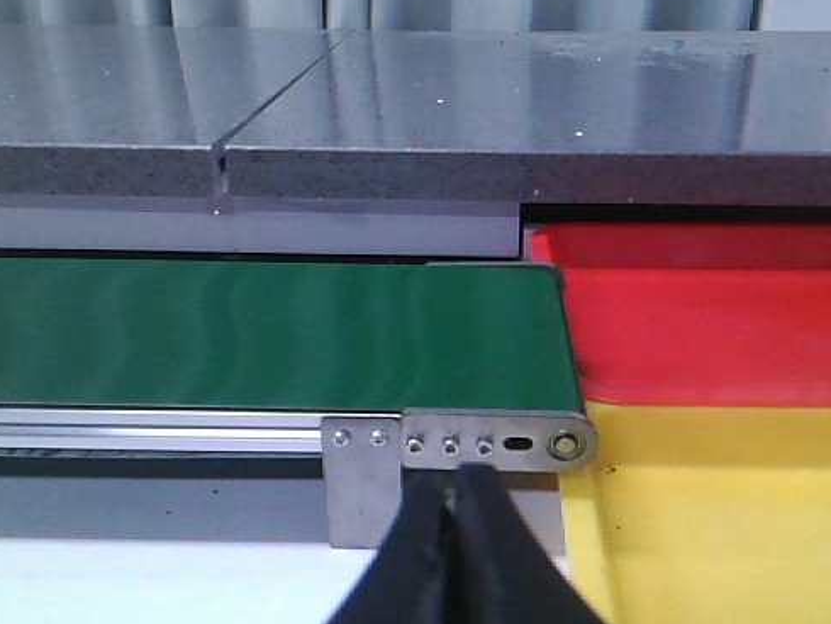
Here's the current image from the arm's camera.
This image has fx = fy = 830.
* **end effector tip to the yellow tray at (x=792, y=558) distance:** 0.291 m
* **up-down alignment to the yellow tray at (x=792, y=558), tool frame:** down by 0.155 m
